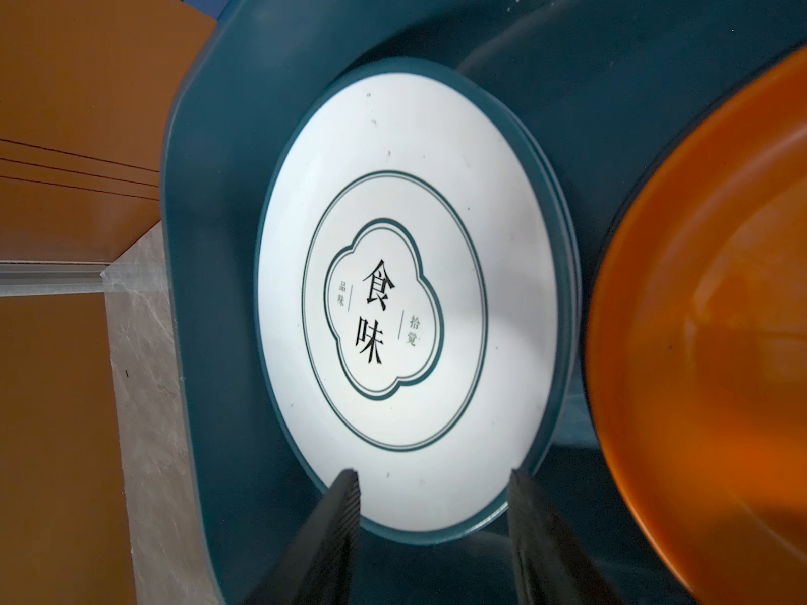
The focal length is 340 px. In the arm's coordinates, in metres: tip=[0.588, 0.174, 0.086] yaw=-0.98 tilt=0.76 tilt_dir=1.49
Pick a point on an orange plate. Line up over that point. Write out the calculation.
Orange plate: pixel (758, 351)
Where the gripper would land: (479, 445)
Gap right in the image ≈ 0.074 m
Gap up in the image ≈ 0.035 m
Image right, in the arm's axes = (cos(yaw), sin(yaw)) = (cos(-0.98), sin(-0.98)) = (0.557, -0.830)
Image up, in the arm's axes = (-sin(yaw), cos(yaw)) = (0.830, 0.557)
Move = gap right × image right + gap up × image up = 0.074 × (0.557, -0.830) + 0.035 × (0.830, 0.557) = (0.070, -0.042) m
Goal = tip + move = (0.588, 0.174) + (0.070, -0.042) = (0.658, 0.132) m
Distance to move = √(0.070² + (-0.042)²) = 0.082 m
Already lined up (within 0.02 m)? 0.082 ≥ 0.02, so no
